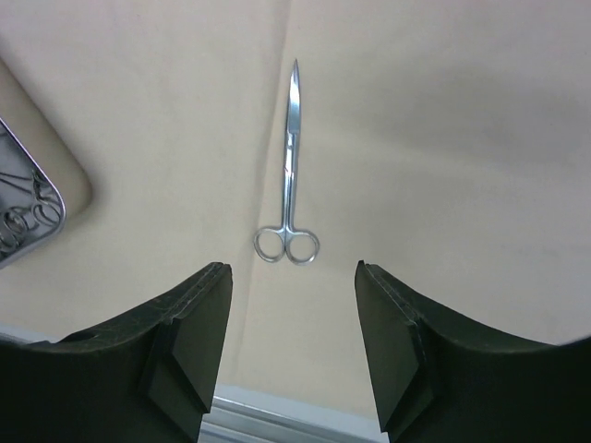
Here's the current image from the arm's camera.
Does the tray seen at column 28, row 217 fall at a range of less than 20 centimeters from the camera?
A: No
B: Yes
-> A: No
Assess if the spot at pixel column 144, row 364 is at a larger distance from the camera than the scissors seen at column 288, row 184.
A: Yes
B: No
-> B: No
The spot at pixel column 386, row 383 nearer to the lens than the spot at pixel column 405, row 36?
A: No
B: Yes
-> B: Yes
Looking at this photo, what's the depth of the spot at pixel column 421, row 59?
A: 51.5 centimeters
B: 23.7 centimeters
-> B: 23.7 centimeters
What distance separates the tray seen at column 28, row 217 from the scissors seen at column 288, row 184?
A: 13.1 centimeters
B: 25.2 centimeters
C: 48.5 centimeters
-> B: 25.2 centimeters
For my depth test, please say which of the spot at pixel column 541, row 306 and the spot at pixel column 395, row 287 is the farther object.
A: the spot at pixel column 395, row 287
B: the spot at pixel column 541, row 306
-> B: the spot at pixel column 541, row 306
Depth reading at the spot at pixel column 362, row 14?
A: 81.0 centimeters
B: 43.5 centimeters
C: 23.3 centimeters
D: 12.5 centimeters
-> C: 23.3 centimeters
